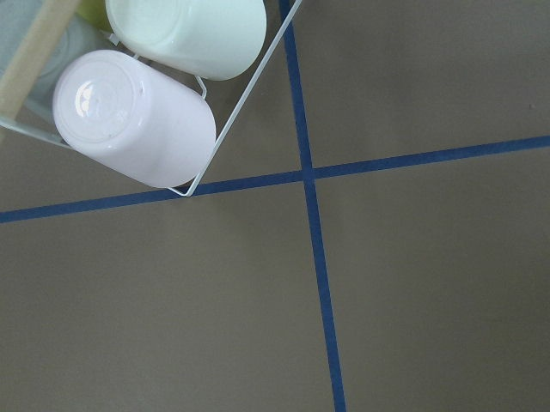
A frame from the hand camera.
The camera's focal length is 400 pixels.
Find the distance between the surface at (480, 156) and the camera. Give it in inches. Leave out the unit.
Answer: 14.1
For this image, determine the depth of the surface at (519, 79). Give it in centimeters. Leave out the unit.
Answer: 35.8
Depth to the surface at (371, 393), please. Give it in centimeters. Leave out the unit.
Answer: 36.1
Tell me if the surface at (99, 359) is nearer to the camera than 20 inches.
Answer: yes
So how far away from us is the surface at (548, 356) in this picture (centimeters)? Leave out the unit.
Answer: 35.3
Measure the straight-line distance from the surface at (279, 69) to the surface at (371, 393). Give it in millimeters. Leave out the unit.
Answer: 307
